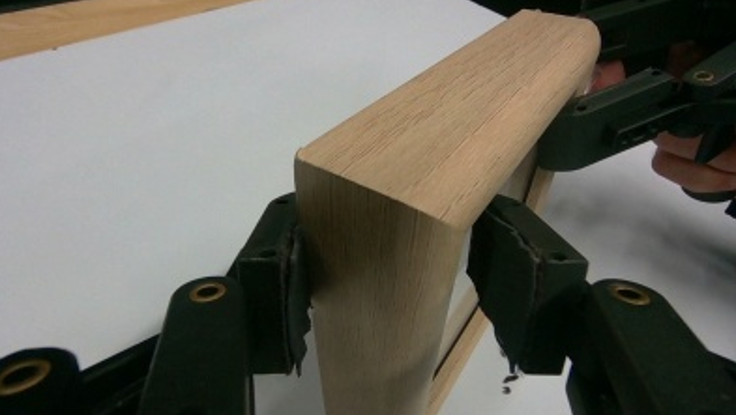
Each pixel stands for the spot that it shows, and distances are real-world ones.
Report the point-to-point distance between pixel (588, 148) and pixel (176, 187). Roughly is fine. 19 centimetres
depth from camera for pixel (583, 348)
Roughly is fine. 7 centimetres
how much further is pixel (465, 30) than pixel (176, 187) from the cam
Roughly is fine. 22 centimetres
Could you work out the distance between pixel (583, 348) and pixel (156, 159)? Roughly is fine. 22 centimetres
